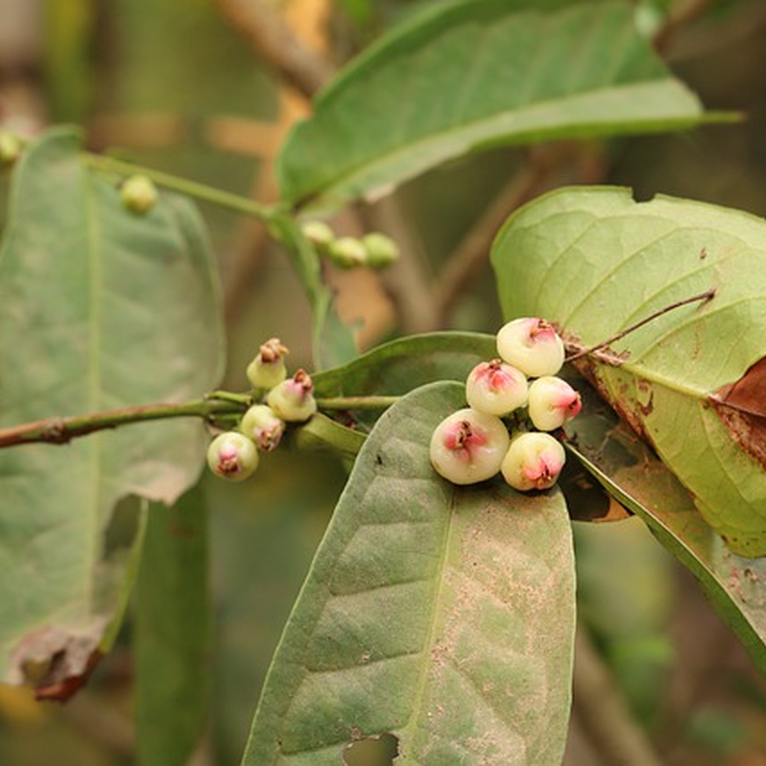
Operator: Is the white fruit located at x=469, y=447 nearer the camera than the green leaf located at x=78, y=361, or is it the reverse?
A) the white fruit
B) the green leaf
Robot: A
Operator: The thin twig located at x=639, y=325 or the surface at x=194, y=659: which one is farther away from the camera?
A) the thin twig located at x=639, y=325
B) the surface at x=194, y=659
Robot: B
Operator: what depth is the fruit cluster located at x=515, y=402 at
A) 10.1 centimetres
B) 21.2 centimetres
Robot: B
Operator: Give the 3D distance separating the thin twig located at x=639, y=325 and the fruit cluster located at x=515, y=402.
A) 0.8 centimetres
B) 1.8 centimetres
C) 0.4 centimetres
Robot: B
